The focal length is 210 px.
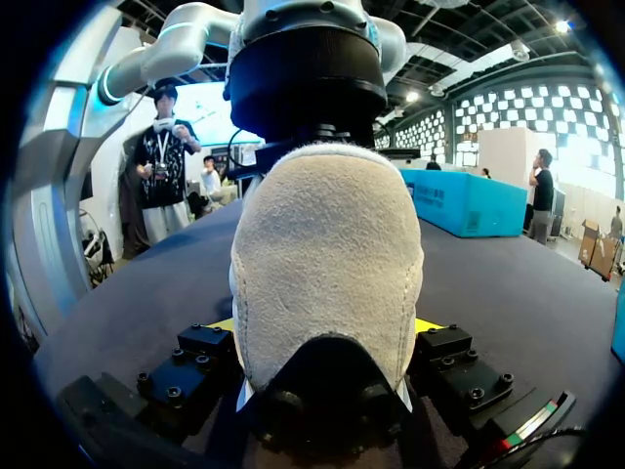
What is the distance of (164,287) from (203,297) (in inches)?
2.59

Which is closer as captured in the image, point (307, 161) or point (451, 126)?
point (307, 161)

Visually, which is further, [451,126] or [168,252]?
[451,126]

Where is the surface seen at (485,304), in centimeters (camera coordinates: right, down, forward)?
(17.2, 6.9, 16.5)

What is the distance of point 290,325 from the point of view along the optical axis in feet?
0.177

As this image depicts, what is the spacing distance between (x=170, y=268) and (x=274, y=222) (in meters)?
0.275

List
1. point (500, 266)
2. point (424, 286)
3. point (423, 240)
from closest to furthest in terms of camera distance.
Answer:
point (424, 286), point (500, 266), point (423, 240)

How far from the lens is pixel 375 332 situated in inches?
2.18

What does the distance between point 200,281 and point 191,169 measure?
4.335 meters

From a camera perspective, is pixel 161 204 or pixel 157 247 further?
pixel 161 204

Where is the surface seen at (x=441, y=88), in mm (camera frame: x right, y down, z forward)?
(3630, -4763, 4360)

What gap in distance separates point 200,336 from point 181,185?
1617mm

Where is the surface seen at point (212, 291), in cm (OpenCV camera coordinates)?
(-12.2, 5.5, 19.1)

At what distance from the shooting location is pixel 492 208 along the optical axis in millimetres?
366

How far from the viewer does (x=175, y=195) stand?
3.880 feet

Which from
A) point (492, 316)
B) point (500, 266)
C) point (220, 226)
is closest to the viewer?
point (492, 316)

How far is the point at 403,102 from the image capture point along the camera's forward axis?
5652mm

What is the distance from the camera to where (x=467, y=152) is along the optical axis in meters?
4.964

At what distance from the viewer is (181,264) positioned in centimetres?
24.6

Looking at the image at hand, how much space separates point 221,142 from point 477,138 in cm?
666.7

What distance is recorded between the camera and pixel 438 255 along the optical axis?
0.968 ft

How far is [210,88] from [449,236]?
2.140 metres

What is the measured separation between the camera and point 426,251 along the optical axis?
31.0 cm
